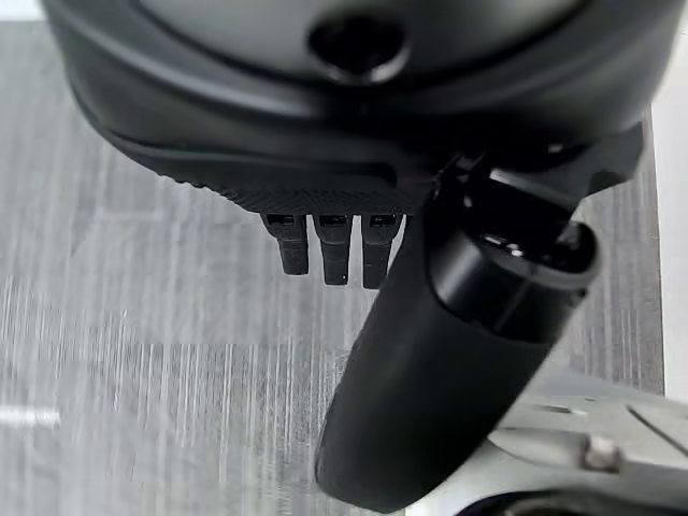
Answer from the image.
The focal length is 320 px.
Q1. How much distance lies between the surface at column 141, row 499 and the surface at column 102, row 209, point to point?
A1. 51.0 centimetres

Q2. Nearer to camera: the surface at column 650, row 321, or the surface at column 369, row 500?
A2. the surface at column 369, row 500

Q3. What distance is the surface at column 271, row 473 from the camera at?
A3. 55.2 centimetres

Q4. Check: the surface at column 102, row 209 nearer than 100 centimetres to camera?
A4. yes

Q5. Under 100 centimetres from the camera, the surface at column 602, row 303?
A5. yes

Q6. How far away does the surface at column 171, row 453 sit from the point where this was shot?
A6. 55.4 centimetres

